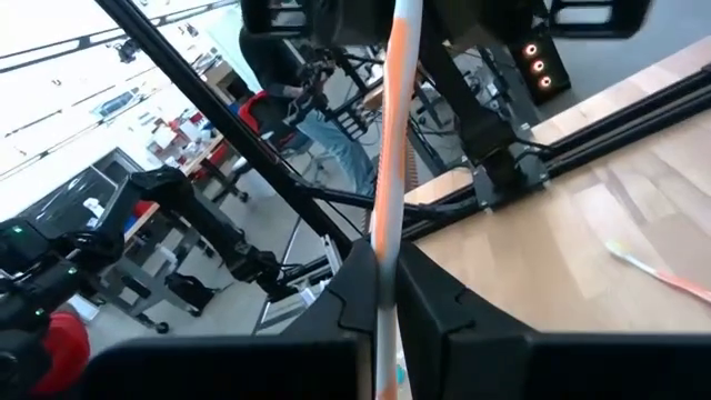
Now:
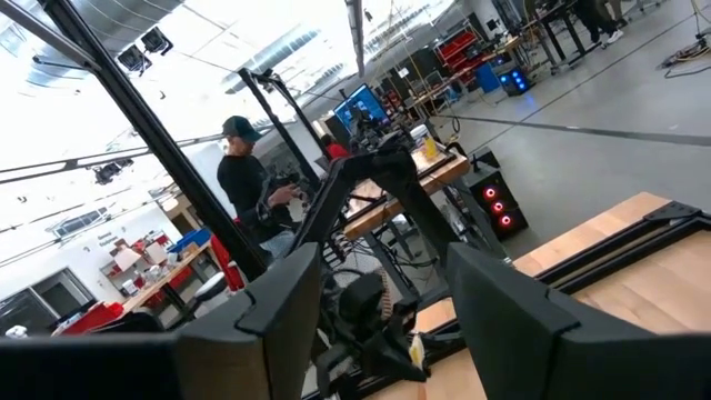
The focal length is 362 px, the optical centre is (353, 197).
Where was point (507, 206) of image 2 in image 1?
[549, 64]
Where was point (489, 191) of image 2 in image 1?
[530, 48]
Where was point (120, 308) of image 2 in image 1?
hidden
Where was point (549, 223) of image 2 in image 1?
[598, 83]
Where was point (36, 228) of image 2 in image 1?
[79, 110]
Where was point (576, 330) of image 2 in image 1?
on the gripper
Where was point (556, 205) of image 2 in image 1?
[611, 60]
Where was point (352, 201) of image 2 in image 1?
[375, 67]
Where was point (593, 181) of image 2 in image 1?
[666, 27]
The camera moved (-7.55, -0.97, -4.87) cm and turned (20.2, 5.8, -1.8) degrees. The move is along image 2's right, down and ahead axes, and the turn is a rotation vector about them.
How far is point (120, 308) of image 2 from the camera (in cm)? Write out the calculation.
Same point in image 1: hidden, so can't triangulate
Depth by eye ~ 349.8 cm
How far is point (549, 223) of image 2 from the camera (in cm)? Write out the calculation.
Same point in image 1: (598, 83)
Lens distortion: small
Without the rotation = (598, 83) rotated by (-20.2, -5.8, 1.8) degrees = (540, 223)
Disparity in x = 540 - 549 = -9 px, too small to triangulate
Depth by eye ~ 241.9 cm
